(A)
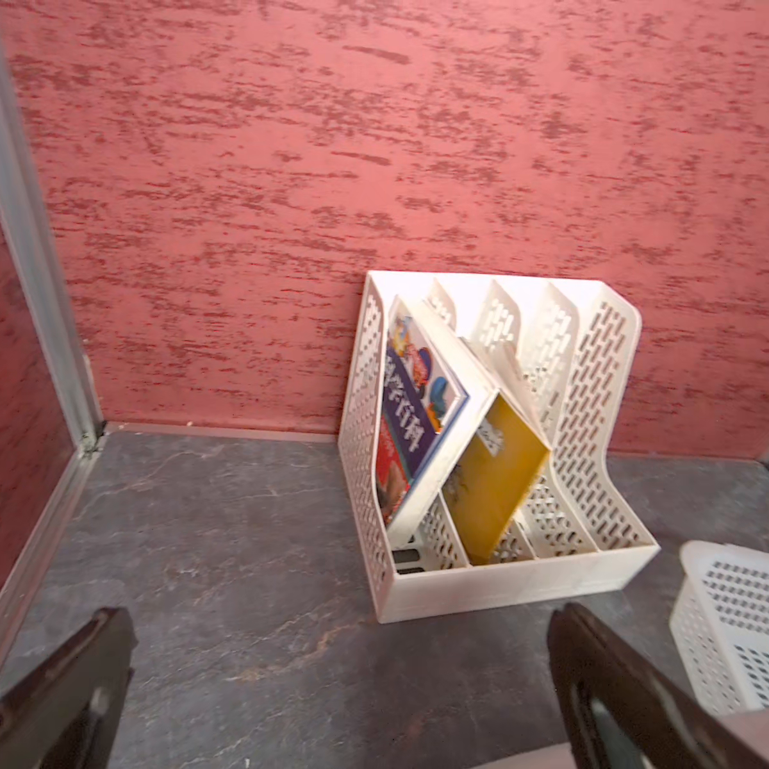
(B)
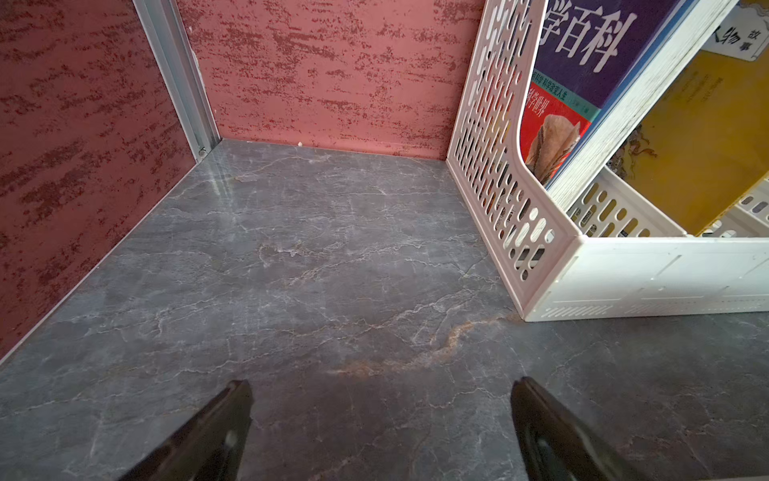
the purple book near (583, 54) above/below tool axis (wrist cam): Up by 11.2 cm.
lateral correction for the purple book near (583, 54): Right by 15.3 cm.
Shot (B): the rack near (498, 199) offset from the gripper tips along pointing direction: 19.4 cm.
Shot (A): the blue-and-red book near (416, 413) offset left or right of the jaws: Right by 8.0 cm.
